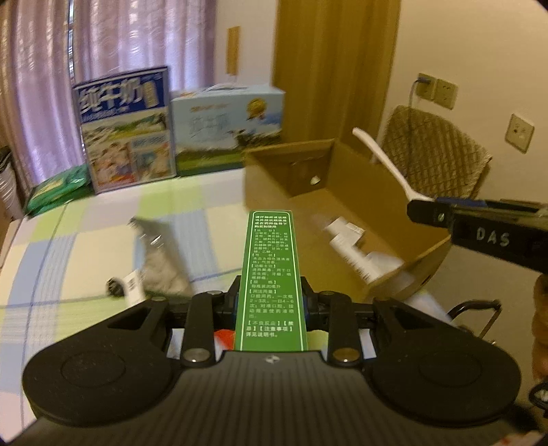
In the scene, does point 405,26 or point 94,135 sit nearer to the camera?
point 94,135

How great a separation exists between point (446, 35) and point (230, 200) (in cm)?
88.2

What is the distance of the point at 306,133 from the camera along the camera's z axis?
84.5cm

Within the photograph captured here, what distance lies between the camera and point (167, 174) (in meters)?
0.59

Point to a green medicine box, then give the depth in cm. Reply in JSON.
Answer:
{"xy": [271, 274], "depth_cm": 12.3}

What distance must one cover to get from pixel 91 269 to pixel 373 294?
0.45m

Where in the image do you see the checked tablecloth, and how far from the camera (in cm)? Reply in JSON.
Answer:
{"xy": [69, 246], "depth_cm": 39.5}

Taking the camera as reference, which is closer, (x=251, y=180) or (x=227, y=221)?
(x=251, y=180)

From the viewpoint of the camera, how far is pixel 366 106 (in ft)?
2.89

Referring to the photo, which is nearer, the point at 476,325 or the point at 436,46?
the point at 436,46

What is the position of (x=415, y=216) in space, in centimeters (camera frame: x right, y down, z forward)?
(10.9, -0.2, 17.3)

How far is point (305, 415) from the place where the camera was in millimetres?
41

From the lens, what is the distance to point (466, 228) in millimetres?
105

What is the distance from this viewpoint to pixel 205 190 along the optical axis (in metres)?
0.57

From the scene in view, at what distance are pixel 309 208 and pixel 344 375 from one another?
50.7cm

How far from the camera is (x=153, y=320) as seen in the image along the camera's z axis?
7.6cm

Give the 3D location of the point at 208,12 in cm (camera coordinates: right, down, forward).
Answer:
(-35.3, -113.1, 102.5)

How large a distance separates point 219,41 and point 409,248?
50.07 inches

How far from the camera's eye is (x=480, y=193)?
0.62 m
